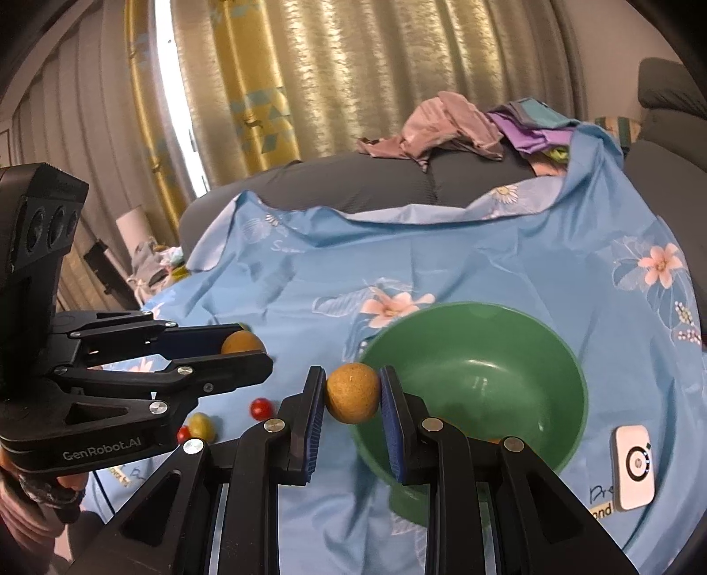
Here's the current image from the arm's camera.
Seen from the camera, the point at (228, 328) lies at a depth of 0.146 meters.
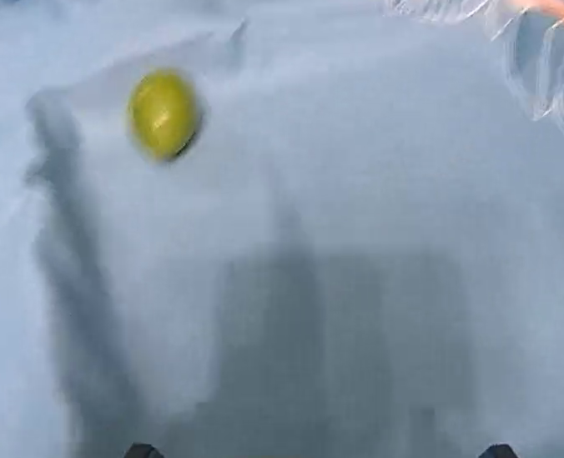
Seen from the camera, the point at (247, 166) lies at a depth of 0.229 meters.
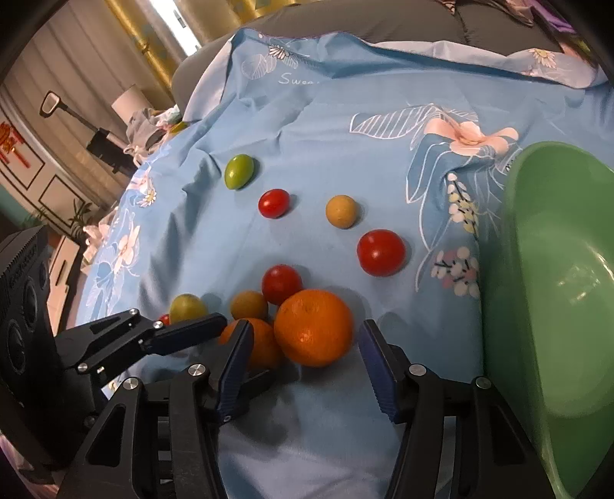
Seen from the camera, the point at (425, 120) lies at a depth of 0.177 meters.
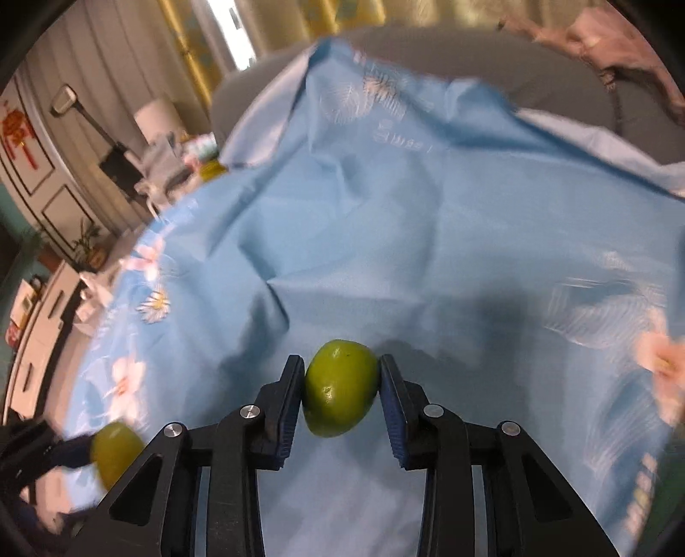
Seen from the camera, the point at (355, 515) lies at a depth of 0.112 meters.
